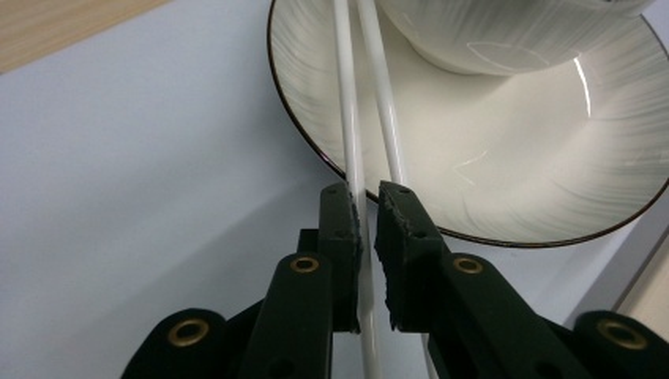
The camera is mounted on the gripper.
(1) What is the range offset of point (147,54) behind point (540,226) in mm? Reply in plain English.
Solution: by 34 mm
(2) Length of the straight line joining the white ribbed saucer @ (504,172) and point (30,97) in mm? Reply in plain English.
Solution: About 214 mm apart.
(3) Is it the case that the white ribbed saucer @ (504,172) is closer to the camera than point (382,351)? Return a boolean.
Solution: false
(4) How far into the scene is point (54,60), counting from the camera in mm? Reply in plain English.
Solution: 158 mm.
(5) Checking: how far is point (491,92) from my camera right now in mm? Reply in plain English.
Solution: Depth: 174 mm.
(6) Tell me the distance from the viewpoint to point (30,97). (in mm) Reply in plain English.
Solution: Estimated at 151 mm.
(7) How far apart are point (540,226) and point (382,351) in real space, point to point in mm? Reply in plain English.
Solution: roughly 77 mm
